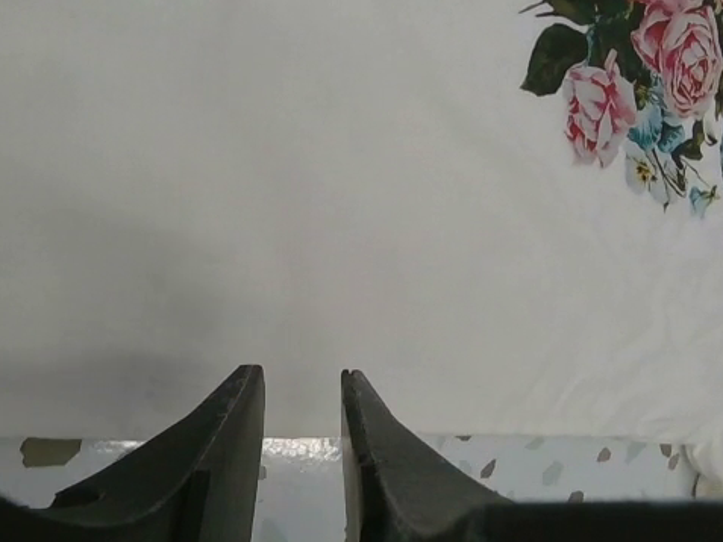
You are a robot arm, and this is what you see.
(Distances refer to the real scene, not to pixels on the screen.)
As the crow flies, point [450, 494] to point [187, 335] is 14.2 centimetres.
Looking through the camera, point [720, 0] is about 32.8 centimetres away.
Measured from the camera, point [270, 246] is 20.9 centimetres away.
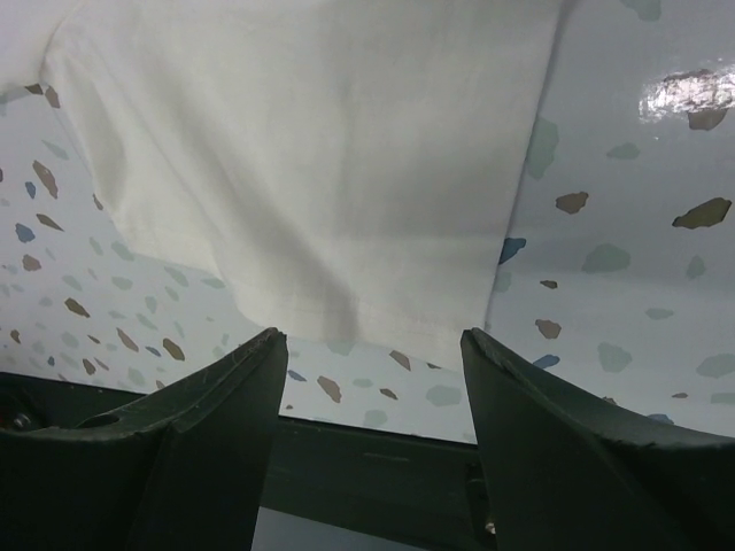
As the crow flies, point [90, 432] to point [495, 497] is 8.9 centimetres.
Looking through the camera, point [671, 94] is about 12.2 centimetres away.
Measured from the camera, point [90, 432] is 6.1 centimetres away.
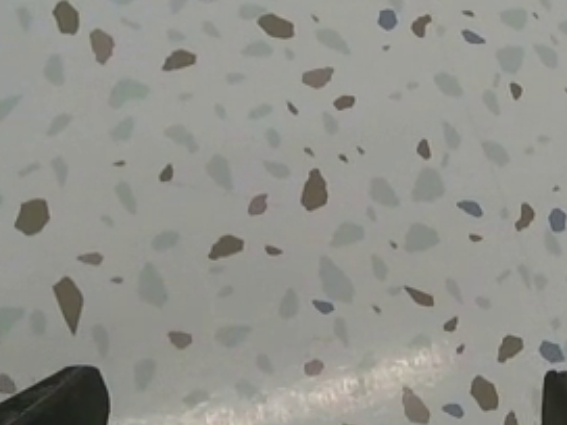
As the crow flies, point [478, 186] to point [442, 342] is 9.8 centimetres.
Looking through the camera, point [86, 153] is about 40.9 centimetres away.
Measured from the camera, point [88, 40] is 43.3 centimetres away.
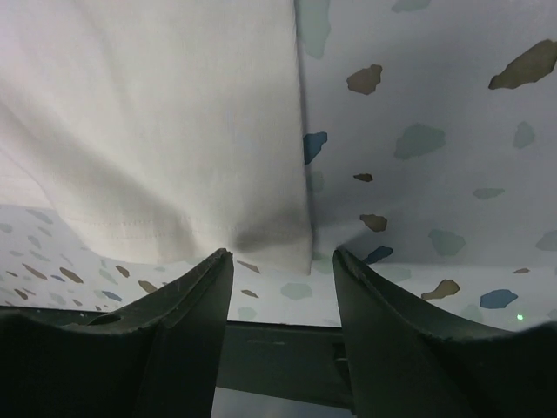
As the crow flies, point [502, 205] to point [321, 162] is 6.0 centimetres.
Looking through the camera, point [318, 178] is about 12.2 centimetres away.
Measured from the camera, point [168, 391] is 6.9 centimetres away.
